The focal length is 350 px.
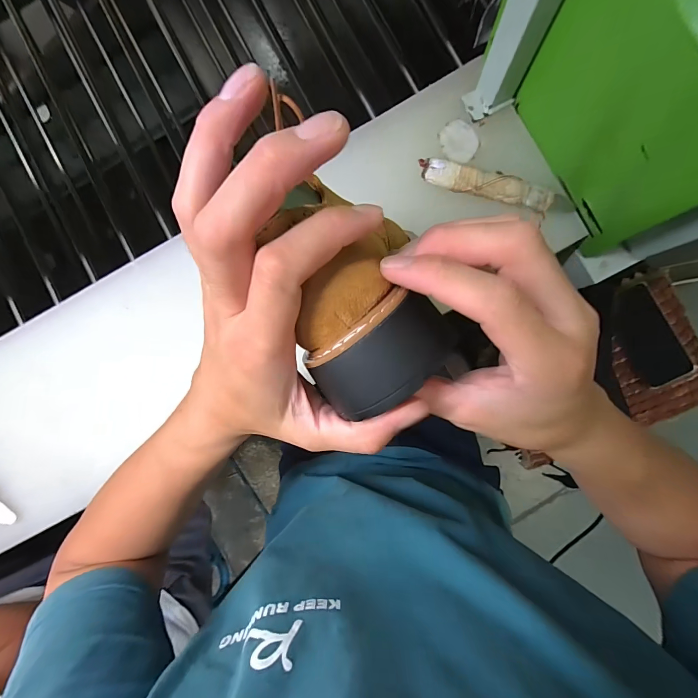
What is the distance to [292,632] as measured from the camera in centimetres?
21.8

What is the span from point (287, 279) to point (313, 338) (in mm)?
40

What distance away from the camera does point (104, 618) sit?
23.8cm

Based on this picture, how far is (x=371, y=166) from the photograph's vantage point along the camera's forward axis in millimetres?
418

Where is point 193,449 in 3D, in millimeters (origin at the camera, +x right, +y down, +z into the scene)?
(-110, 71, 245)

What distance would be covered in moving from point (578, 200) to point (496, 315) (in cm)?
32.9

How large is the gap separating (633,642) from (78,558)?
40.7cm

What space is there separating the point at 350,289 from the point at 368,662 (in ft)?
0.687

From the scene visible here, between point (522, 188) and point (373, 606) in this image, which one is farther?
point (522, 188)

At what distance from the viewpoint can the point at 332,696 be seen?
0.180 meters

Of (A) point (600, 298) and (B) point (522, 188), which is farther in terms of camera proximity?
(A) point (600, 298)

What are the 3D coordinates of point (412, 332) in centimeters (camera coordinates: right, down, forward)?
(3.0, -0.8, 16.2)

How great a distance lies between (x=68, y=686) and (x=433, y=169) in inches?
19.86

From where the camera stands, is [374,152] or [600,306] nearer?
[374,152]

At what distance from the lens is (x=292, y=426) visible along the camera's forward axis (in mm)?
193

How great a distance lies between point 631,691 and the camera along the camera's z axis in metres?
0.184

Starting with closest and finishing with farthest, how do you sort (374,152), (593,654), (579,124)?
1. (593,654)
2. (579,124)
3. (374,152)

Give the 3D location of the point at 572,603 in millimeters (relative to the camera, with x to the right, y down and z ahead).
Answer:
(156, 177, 242)

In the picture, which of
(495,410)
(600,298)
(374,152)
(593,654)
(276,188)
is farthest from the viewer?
(600,298)

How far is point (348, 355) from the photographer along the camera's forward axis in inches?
6.49

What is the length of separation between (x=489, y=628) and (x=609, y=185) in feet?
1.280

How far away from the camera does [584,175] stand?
0.357m

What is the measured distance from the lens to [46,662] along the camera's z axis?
0.217 metres
